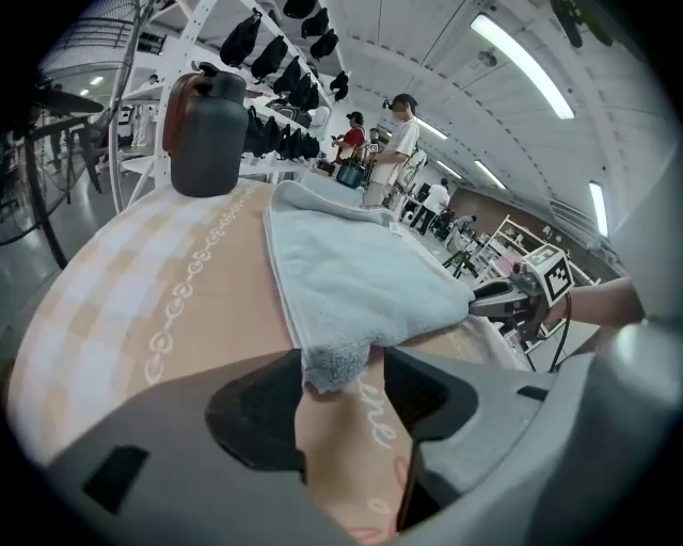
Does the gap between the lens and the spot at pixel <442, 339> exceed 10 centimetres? yes
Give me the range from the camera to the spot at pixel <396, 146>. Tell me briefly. Roughly 109.3 centimetres from the viewpoint.
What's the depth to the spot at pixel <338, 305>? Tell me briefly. About 14.6 centimetres from the camera.
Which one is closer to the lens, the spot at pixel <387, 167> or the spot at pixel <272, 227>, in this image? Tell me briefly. The spot at pixel <272, 227>.
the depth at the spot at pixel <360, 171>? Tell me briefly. Looks like 146.8 centimetres.
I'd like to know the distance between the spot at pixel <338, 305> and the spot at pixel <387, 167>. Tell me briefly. Around 146.9 centimetres.
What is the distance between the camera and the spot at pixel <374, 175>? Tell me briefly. Depth: 132.8 centimetres.
